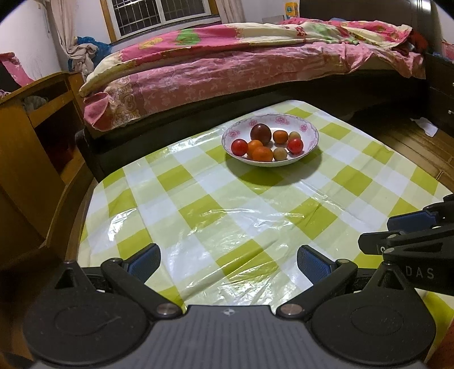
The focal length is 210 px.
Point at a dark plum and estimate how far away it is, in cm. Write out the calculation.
Pixel: (260, 133)
Endpoints: (251, 129), (271, 138)
Size in the image = √((271 - 251)² + (138 - 129)²) = 22 px
True size ≈ 4.1 cm
Distance from the camera = focal length · true size / size in the image = 210 · 4.1 / 22 = 39.1 cm
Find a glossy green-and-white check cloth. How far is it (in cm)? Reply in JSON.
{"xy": [227, 216], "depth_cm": 30.1}
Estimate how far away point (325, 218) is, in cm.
26.6
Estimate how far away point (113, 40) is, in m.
1.889
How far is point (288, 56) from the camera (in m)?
0.472
